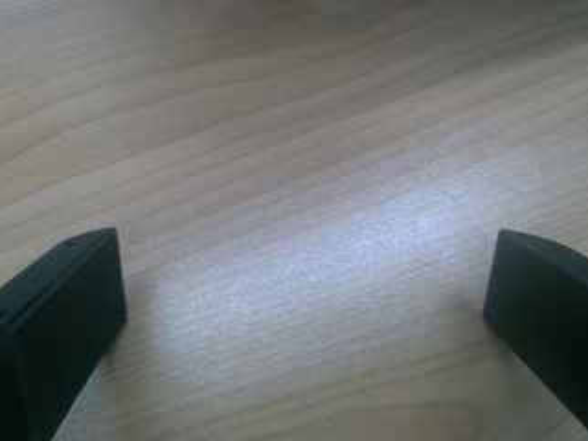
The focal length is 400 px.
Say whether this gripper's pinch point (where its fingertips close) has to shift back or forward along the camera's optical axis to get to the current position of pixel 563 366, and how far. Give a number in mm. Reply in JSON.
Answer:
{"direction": "back", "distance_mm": 37}

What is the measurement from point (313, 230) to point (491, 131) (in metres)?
0.082

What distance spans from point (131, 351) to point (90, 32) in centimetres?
15.0

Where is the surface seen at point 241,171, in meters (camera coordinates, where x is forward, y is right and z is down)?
(0.144, -0.019, -0.018)

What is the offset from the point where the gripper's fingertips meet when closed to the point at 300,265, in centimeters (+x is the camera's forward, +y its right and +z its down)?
(1.3, -0.1, 0.7)

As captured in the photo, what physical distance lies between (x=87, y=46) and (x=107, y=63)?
16 millimetres

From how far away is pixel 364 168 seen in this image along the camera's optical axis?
0.479ft

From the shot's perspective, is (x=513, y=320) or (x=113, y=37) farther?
(x=113, y=37)

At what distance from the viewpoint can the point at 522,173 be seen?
148 mm

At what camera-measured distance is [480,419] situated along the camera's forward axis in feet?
0.353

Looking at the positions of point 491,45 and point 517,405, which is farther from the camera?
point 491,45

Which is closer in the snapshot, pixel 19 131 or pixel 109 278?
pixel 109 278

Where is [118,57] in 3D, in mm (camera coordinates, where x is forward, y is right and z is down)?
(171, -77, -72)

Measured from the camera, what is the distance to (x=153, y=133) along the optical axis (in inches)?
5.94

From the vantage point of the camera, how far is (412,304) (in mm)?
122

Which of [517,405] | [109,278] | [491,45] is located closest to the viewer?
[109,278]

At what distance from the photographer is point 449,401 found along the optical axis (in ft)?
0.360

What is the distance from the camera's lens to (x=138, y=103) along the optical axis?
158 millimetres

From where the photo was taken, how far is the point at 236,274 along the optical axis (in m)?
0.125

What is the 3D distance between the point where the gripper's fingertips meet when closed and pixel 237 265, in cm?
2.5

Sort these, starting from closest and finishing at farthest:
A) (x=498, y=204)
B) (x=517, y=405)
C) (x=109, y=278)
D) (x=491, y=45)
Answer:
(x=109, y=278)
(x=517, y=405)
(x=498, y=204)
(x=491, y=45)

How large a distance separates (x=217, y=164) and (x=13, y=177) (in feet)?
0.244

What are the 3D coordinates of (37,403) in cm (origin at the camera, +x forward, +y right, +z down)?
(6.1, -4.1, 2.9)

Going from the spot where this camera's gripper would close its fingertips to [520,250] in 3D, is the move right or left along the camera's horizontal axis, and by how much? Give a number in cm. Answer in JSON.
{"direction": "right", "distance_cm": 4.5}

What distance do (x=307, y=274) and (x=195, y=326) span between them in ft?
0.123

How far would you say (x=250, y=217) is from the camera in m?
0.135
